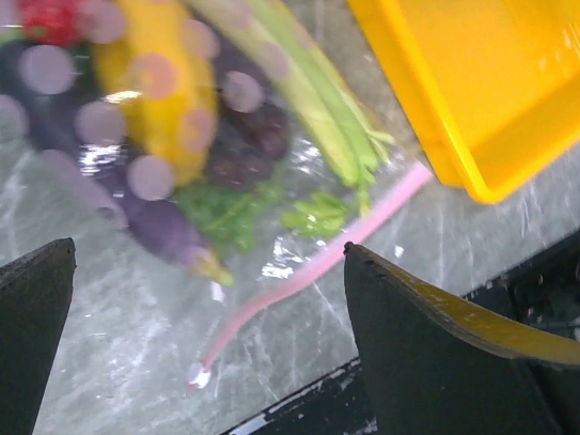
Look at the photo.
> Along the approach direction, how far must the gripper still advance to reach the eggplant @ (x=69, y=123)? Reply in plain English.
11.3 cm along the approach axis.
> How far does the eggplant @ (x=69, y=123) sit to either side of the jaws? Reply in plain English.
Close to 8.3 cm left.
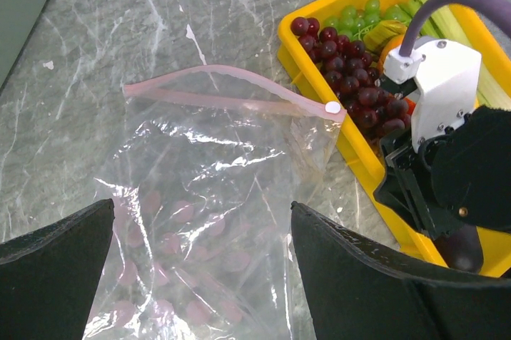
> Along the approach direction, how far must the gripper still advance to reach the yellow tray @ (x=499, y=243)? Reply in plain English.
8.3 cm along the approach axis.
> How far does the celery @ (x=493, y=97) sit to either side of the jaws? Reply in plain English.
Close to 36.1 cm right.
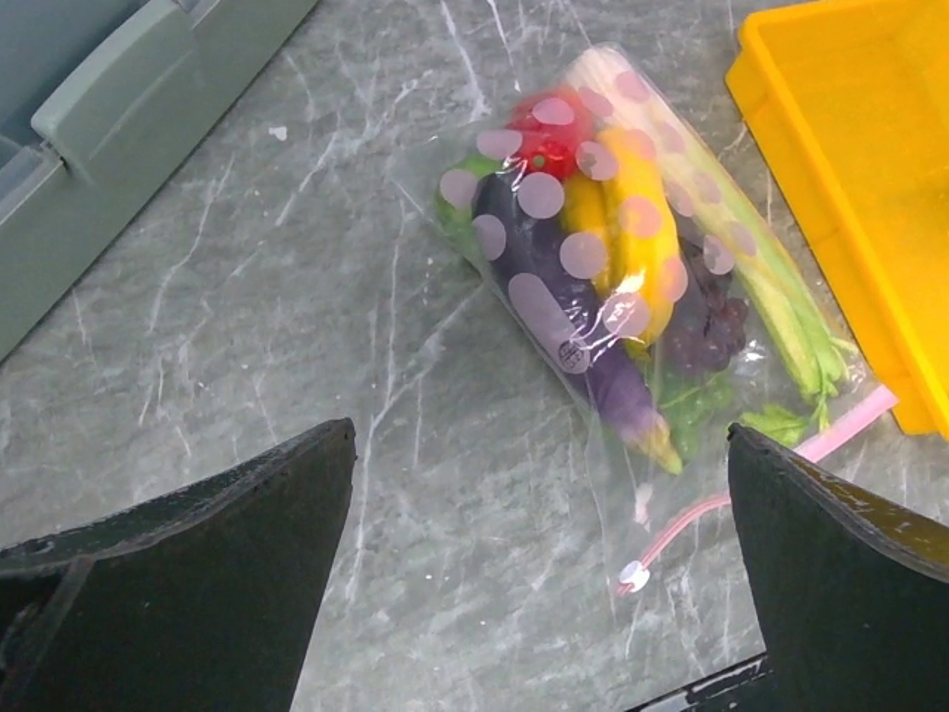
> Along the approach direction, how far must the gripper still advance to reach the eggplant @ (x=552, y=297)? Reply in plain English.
16.9 cm along the approach axis.
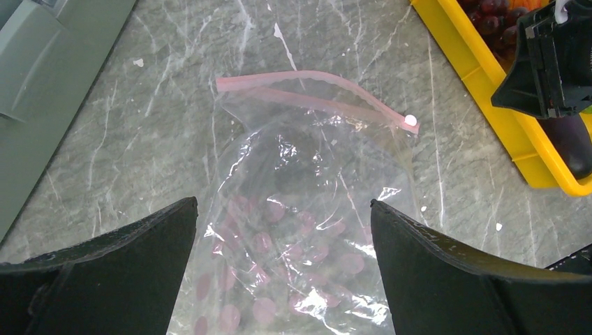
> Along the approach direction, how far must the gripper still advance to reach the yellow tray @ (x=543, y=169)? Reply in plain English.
15.0 cm along the approach axis.
